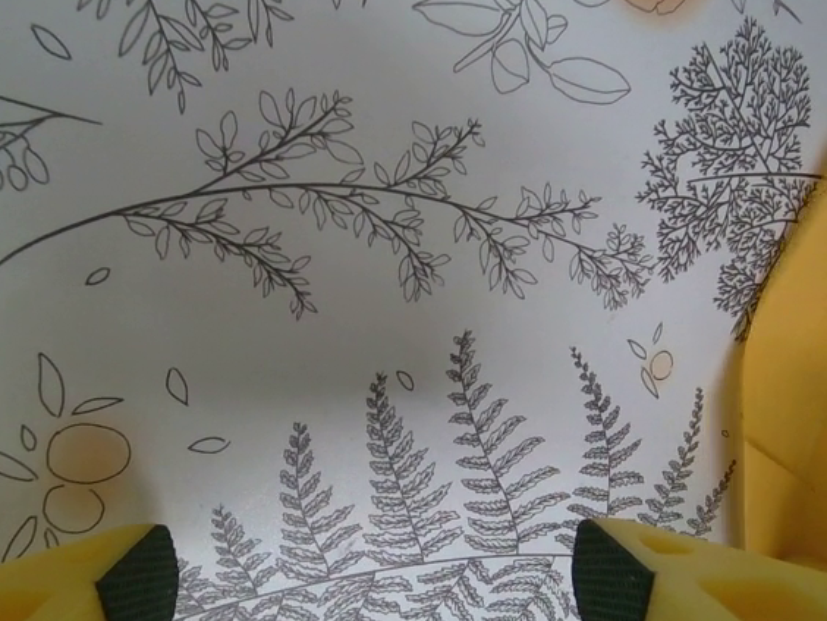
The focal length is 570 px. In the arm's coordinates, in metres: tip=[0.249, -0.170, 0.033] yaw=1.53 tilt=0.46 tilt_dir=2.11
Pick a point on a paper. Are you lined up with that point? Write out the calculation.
Paper: at (359, 285)
Going straight down, the gripper lands at: (332, 491)
Gap right in the picture: about 0.006 m
Gap up in the picture: about 0.040 m
Picture right, in the arm's axes = (cos(yaw), sin(yaw)) = (cos(1.53), sin(1.53)) = (0.041, 0.999)
Picture up, in the arm's axes = (-sin(yaw), cos(yaw)) = (-0.999, 0.041)
Move = gap right * picture right + gap up * picture up = 0.006 * (0.041, 0.999) + 0.040 * (-0.999, 0.041) = (-0.040, 0.008) m
New position = tip + move = (0.249, -0.170) + (-0.040, 0.008) = (0.209, -0.162) m
Distance to move = sqrt((-0.040)^2 + 0.008^2) = 0.041 m
Lined up (within 0.02 m)? 0.041 >= 0.02, so no
